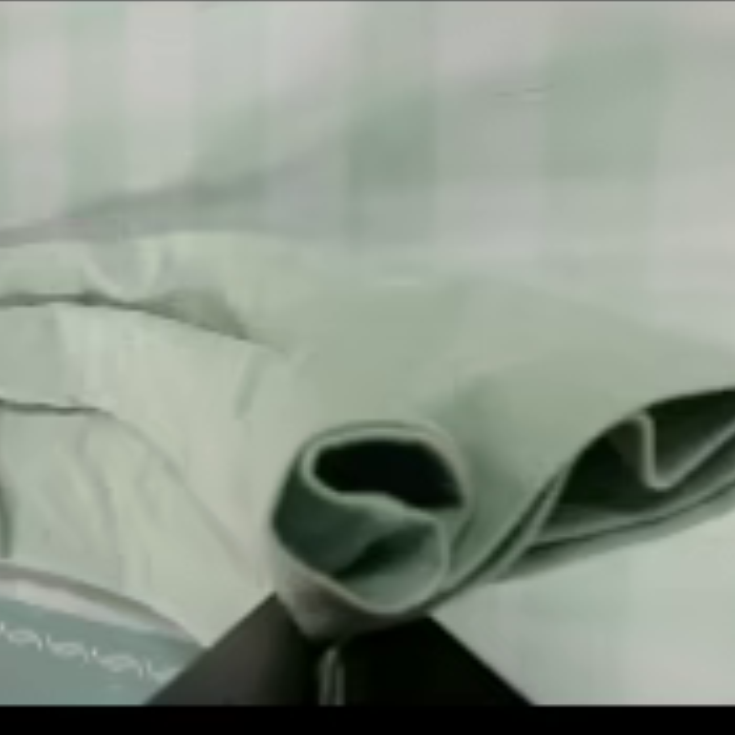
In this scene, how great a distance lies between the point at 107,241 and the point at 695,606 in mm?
298

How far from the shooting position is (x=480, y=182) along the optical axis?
0.357m

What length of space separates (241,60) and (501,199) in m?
0.130

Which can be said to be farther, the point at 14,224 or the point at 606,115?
the point at 14,224

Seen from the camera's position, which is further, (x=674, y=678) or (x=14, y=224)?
(x=14, y=224)

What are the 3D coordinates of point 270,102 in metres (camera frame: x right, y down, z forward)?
(-0.040, -0.108, 0.397)

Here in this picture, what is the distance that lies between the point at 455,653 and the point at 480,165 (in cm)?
24.0

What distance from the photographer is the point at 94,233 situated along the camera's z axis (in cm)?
45.6

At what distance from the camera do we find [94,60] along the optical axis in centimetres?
44.4

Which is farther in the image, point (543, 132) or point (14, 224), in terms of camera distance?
point (14, 224)

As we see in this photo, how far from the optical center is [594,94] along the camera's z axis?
1.088 ft

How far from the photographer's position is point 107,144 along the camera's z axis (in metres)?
0.448

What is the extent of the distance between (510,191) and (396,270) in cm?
5.4

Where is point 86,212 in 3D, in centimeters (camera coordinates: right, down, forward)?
(-13.5, -7.5, 45.9)

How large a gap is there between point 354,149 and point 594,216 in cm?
10.1

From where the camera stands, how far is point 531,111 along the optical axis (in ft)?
1.127

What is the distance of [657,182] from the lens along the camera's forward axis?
0.324 meters

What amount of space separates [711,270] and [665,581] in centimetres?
10.6

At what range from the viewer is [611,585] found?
343 mm

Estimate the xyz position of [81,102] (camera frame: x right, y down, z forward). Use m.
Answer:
(-0.134, -0.124, 0.452)

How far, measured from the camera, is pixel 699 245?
0.320m
